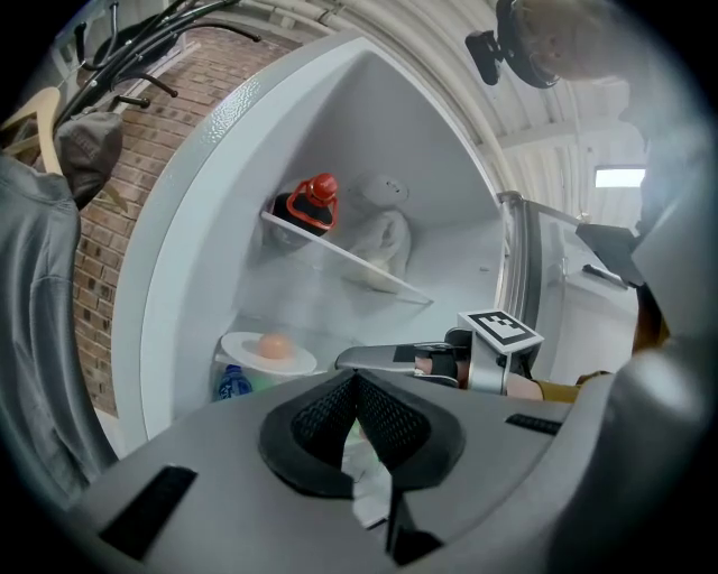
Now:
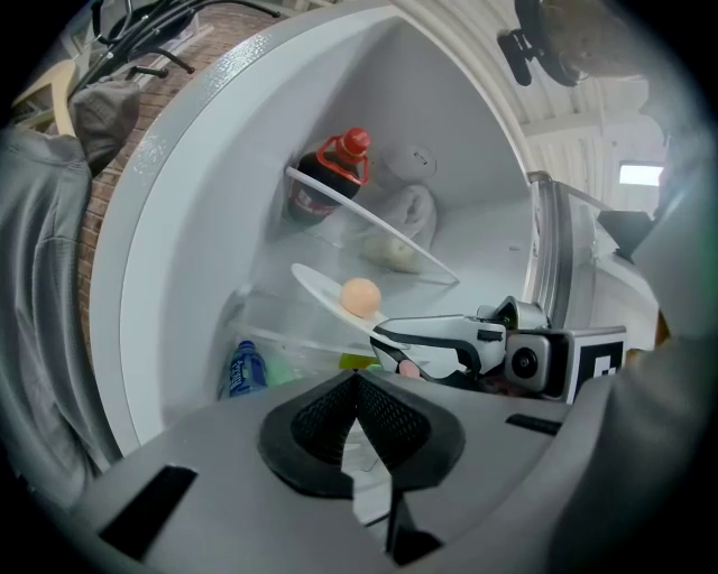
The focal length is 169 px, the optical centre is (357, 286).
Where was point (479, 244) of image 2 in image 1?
[451, 265]
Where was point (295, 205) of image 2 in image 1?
[274, 236]
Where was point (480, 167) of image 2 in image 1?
[450, 193]
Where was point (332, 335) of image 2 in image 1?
[316, 355]
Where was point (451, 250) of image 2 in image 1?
[425, 271]
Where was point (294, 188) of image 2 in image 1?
[271, 226]
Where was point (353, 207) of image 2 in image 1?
[326, 245]
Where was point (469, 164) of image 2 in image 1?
[439, 190]
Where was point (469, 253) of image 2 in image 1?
[442, 274]
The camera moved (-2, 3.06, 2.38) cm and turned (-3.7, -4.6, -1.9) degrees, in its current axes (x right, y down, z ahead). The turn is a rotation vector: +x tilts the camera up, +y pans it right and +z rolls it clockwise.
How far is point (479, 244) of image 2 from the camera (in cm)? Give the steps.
Match in image 1: (451, 265)
Lens distortion: too large to triangulate
Depth ≈ 34.6 cm
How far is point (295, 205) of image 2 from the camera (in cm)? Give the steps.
Match in image 1: (274, 236)
Lens distortion: too large to triangulate
Depth ≈ 30.3 cm
